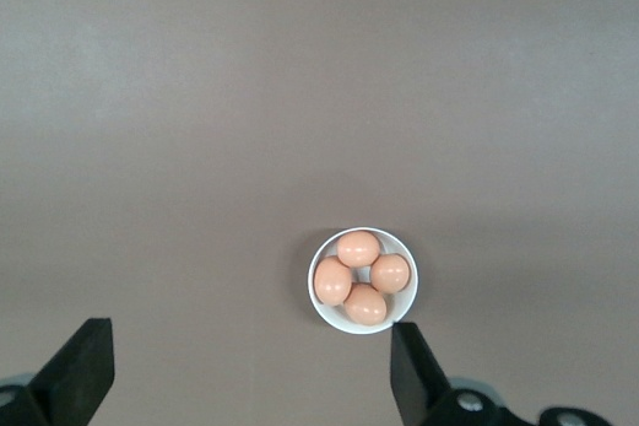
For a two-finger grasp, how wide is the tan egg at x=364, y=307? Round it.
0.04 m
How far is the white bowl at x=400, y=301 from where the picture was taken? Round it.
0.52 m
